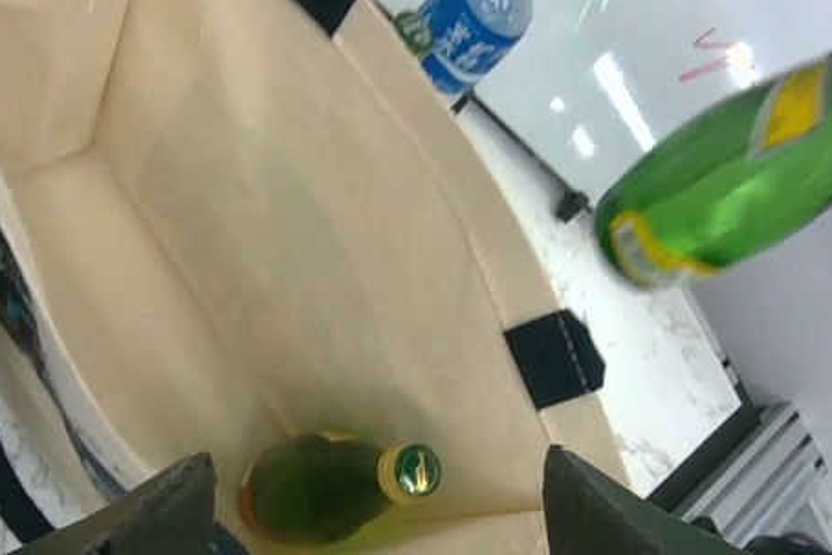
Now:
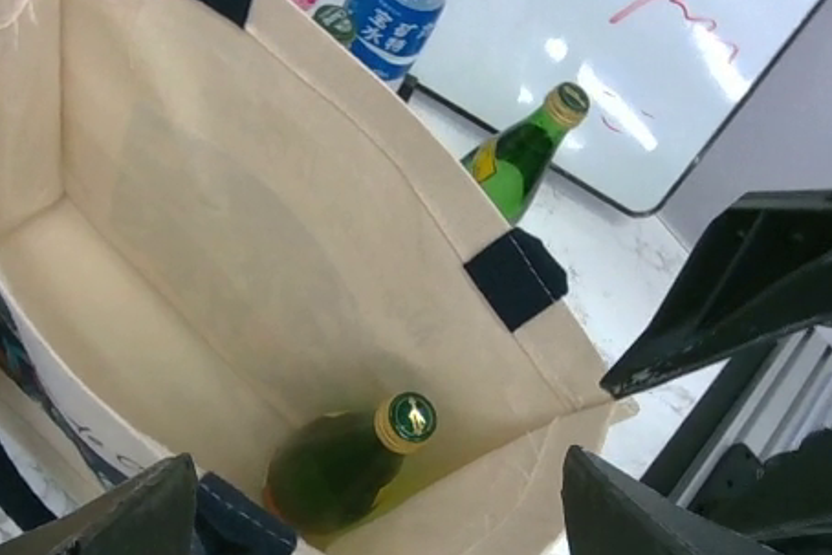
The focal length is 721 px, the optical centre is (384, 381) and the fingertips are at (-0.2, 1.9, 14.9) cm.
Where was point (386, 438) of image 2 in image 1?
[387, 486]
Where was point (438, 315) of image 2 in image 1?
[464, 371]
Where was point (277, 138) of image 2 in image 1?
[337, 152]
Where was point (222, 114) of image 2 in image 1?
[285, 113]
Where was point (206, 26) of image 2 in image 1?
[291, 25]
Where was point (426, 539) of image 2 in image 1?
out of view
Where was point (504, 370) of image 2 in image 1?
[519, 443]
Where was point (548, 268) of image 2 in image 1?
[589, 357]
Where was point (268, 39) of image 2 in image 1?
[353, 55]
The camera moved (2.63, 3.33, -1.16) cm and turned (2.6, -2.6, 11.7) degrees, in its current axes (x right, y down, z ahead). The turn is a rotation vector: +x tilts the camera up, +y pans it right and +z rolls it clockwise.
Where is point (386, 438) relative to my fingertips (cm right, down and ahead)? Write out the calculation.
Same point in image 1: (387, 486)
Lens distortion: small
With the camera's turn undone = (387, 486) rotated by (-2.6, 2.6, -11.7) degrees = (444, 513)
Disparity in y = 513 - 438 = 75 px
Pixels from centre = 513 - 381 = 132 px
Depth = (focal length * move down - pixels from centre * move ahead) / disparity = (721 * 3.33 - 132 * (-1.16)) / 75 = (2400.93 - (-153.12)) / 75 = 2554.05 / 75 = 34.1 cm
Right of the camera = (x - centre x) * depth / focal length = (386 - 384) * 34.1 / 721 = 0.1 cm
Down from the camera = (y - centre y) * depth / focal length = (438 - 381) * 34.1 / 721 = 2.7 cm
From the fingertips = (right, down, depth) - fingertips = (0.1, 2.7, 34.1) - (-0.2, 1.9, 14.9) = (0.3, 0.8, 19.2) cm
Would the fingertips close on that exact spot? no
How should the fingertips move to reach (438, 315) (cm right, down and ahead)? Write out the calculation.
Same point in image 1: (464, 371)
Lens distortion: small
With the camera's turn undone = (464, 371) rotated by (-2.6, 2.6, -11.7) degrees = (497, 384)
Disparity in y = 384 - 315 = 69 px
Pixels from centre = 384 - 381 = 3 px
Depth = (focal length * move down - pixels from centre * move ahead) / disparity = (721 * 3.33 - 3 * (-1.16)) / 69 = (2400.93 - (-3.48)) / 69 = 2404.41 / 69 = 34.8 cm
Right of the camera = (x - centre x) * depth / focal length = (438 - 384) * 34.8 / 721 = 2.6 cm
Down from the camera = (y - centre y) * depth / focal length = (315 - 381) * 34.8 / 721 = -3.2 cm
From the fingertips = (right, down, depth) - fingertips = (2.6, -3.2, 34.8) - (-0.2, 1.9, 14.9) = (2.8, -5.1, 19.9) cm
Would the fingertips close on that exact spot? no
